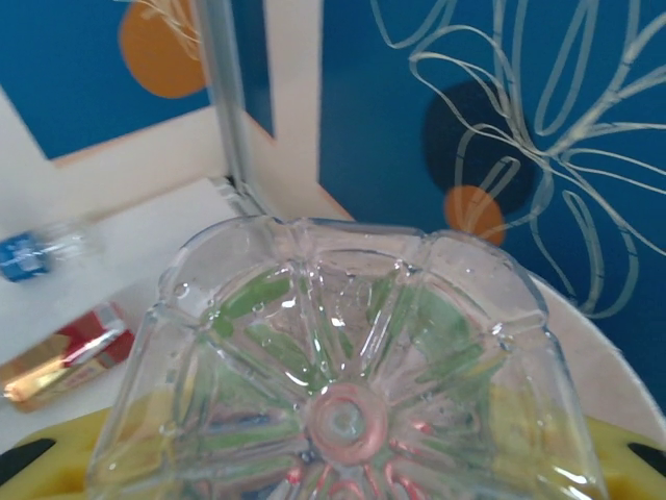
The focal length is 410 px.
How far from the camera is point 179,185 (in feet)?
2.389

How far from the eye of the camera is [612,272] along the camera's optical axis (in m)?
0.260

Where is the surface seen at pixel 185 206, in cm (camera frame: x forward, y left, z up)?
(69.5, 24.7, 7.4)

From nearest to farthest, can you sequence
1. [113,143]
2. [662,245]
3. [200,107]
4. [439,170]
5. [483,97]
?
[662,245] → [483,97] → [439,170] → [113,143] → [200,107]

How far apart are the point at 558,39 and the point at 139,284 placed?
57.4 centimetres

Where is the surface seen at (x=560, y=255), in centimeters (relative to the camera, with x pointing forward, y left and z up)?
(28.7, -16.2, -0.4)

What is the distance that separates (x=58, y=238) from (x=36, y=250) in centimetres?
3.1

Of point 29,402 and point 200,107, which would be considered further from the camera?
point 200,107

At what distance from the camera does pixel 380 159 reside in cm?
41.5

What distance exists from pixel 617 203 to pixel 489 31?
13.2 centimetres

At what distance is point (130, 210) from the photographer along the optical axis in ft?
2.246

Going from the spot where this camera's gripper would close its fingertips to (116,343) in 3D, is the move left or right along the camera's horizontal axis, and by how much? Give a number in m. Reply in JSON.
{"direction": "left", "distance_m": 0.255}

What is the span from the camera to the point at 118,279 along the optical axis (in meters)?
0.599

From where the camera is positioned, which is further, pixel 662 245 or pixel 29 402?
pixel 29 402

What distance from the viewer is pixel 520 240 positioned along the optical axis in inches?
12.22

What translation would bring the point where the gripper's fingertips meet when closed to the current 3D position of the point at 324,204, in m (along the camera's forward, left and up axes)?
(0.477, 0.011, 0.097)

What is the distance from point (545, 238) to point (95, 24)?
0.556 meters

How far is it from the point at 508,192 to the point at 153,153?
561 mm

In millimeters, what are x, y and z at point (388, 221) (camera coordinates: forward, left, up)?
(451, -64, 32)

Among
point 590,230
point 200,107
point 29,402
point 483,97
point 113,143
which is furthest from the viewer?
point 200,107

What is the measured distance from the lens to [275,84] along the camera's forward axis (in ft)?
1.743

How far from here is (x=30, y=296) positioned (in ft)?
1.887

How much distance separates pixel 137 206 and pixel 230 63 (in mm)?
285

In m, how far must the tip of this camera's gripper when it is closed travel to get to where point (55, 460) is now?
0.054

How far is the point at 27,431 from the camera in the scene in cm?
46.5

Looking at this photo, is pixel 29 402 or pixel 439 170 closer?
pixel 439 170

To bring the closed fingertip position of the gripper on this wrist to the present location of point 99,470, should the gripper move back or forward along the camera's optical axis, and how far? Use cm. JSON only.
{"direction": "back", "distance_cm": 3.9}
